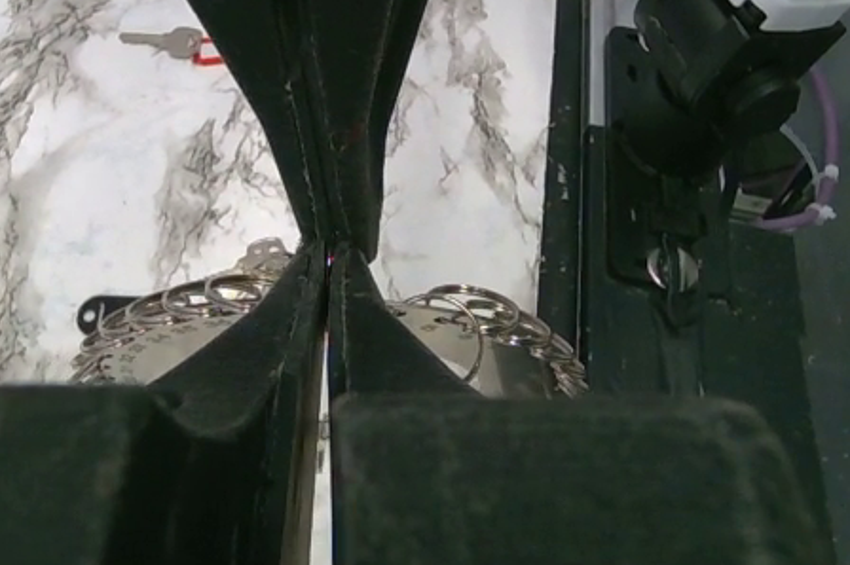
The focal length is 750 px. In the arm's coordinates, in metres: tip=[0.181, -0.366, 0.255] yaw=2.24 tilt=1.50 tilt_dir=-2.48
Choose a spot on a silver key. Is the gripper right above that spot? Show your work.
Silver key: pixel (181, 42)
Going straight down, the gripper lands at: (300, 512)
Offset right in the image: about -0.091 m
Offset up in the image: about 0.280 m
Image right, in the arm's axes = (cos(yaw), sin(yaw)) = (cos(2.24), sin(2.24)) = (-0.620, 0.784)
Image up, in the arm's axes = (-sin(yaw), cos(yaw)) = (-0.784, -0.620)
Move = offset right * image right + offset up * image up = -0.091 * (-0.620, 0.784) + 0.280 * (-0.784, -0.620) = (-0.163, -0.245) m
New position = tip + move = (0.181, -0.366) + (-0.163, -0.245) = (0.018, -0.611) m
Distance to move = sqrt((-0.163)^2 + (-0.245)^2) = 0.294 m
Lined up (within 0.02 m)? 0.294 >= 0.02, so no
